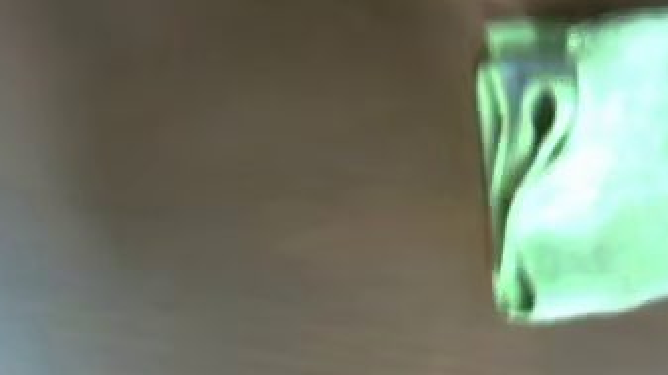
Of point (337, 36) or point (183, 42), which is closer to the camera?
point (183, 42)

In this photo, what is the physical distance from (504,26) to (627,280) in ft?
0.463

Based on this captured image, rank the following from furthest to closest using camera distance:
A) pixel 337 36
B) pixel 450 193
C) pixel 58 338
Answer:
pixel 450 193
pixel 337 36
pixel 58 338

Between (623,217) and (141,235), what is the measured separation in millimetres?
223

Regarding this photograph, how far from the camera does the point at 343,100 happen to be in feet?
0.833

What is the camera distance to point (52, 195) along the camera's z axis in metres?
0.212

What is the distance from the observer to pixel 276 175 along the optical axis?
0.797ft

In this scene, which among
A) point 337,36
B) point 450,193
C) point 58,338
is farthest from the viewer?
point 450,193

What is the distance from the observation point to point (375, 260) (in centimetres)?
26.1

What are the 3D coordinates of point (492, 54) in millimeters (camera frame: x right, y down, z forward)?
(69, -57, 281)

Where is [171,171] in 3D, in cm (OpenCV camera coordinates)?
(-5.6, -0.5, 22.8)

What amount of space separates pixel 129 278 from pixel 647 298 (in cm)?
25.6

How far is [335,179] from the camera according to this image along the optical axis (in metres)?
0.253

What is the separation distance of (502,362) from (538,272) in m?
0.045

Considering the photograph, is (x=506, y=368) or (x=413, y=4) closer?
(x=413, y=4)

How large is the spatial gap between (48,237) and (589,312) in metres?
0.243

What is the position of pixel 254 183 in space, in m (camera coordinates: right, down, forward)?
(-0.029, -0.001, 0.240)

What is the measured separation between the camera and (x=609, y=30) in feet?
0.960

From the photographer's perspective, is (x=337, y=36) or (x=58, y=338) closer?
(x=58, y=338)

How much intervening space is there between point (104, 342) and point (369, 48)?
5.76 inches

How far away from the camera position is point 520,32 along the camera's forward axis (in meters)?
0.288

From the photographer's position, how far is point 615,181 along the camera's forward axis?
30.1 cm

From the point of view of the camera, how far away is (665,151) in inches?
12.22
